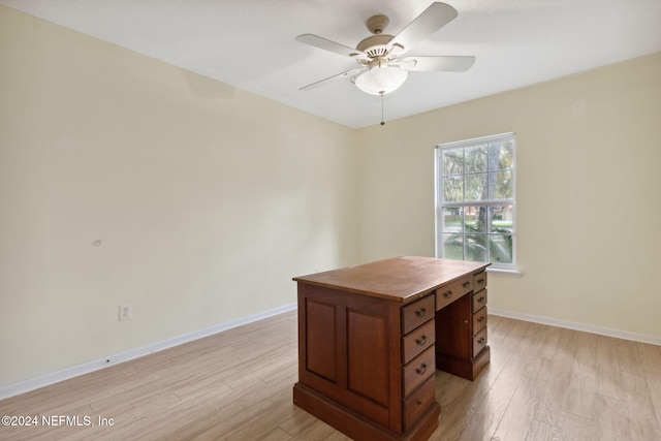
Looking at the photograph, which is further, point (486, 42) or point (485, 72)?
point (485, 72)

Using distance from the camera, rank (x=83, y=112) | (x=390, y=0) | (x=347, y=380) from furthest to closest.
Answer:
(x=83, y=112) > (x=390, y=0) > (x=347, y=380)

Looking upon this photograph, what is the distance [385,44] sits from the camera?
6.31ft

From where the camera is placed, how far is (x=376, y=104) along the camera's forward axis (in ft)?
12.0

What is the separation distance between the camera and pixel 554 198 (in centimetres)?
302

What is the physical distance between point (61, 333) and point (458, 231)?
391 centimetres

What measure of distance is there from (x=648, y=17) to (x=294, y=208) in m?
3.38

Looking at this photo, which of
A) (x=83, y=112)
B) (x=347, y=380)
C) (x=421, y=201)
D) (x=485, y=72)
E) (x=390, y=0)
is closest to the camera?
(x=347, y=380)

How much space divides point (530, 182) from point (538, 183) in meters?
0.07

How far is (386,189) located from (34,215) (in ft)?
12.1

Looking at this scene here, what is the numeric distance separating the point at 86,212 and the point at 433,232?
357 cm

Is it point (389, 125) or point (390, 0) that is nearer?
point (390, 0)

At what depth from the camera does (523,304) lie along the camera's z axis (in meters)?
3.21

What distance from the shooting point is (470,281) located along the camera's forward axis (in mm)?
2027

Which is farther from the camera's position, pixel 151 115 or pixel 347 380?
pixel 151 115

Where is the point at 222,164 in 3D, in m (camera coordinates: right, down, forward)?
(-1.10, -0.57, 3.02)

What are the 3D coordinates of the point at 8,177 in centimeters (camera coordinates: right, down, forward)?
(-207, -28, 191)

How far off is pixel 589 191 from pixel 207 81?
3830mm

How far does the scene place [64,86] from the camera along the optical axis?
212cm

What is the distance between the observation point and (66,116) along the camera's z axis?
2131 mm

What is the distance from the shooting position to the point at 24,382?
1961 mm

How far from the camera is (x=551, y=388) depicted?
1924mm

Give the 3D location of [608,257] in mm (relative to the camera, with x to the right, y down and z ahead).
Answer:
(2586, 345, 2762)
